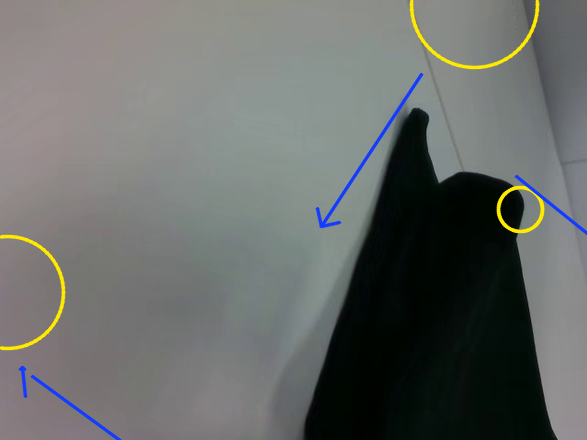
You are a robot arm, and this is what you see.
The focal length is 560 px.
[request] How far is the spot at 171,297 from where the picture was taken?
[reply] The spot at 171,297 sits 154 millimeters from the camera.
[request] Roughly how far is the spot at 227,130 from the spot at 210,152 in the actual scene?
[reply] The spot at 210,152 lies at a distance from the spot at 227,130 of about 13 millimeters.
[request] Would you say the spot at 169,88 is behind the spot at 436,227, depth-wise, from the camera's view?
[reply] No
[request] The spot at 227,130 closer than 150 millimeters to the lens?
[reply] No
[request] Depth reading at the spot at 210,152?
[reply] Measured from the camera, the spot at 210,152 is 176 millimeters away.
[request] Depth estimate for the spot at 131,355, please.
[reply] Seen from the camera, the spot at 131,355 lies at a depth of 140 millimeters.
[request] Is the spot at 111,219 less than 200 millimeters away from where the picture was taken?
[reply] Yes
